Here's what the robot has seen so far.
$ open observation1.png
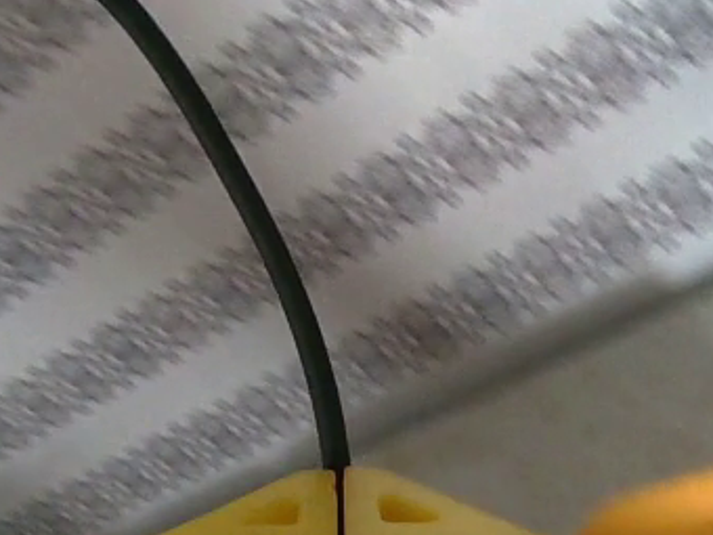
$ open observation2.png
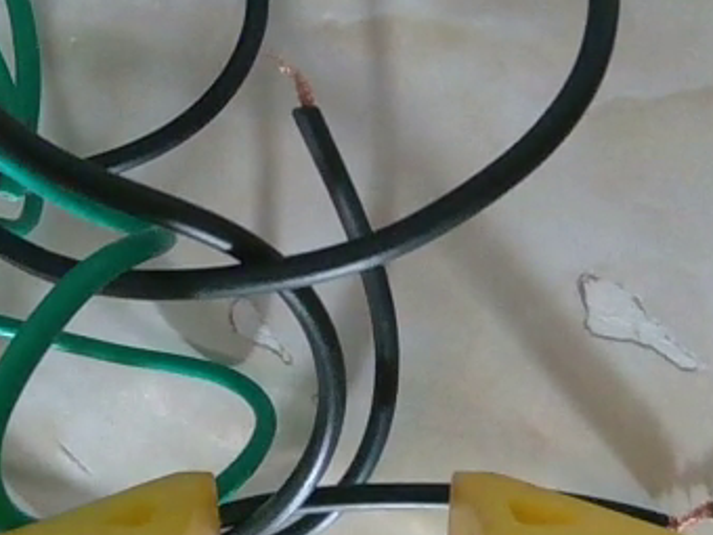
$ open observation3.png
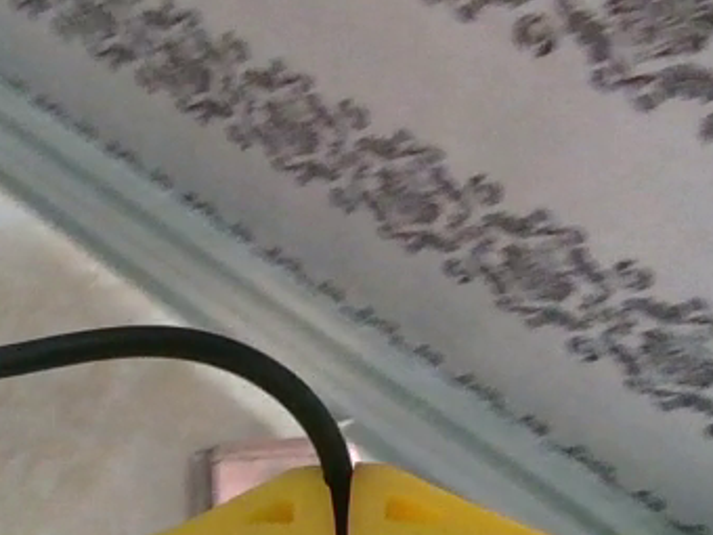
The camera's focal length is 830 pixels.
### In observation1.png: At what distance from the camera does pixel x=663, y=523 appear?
Approximately 50.9 centimeters.

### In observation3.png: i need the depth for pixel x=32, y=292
Depth: 37.9 centimeters.

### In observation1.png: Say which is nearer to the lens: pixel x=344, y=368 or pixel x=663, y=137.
Pixel x=663, y=137 is in front.

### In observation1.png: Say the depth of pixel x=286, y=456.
82.8 centimeters or so.

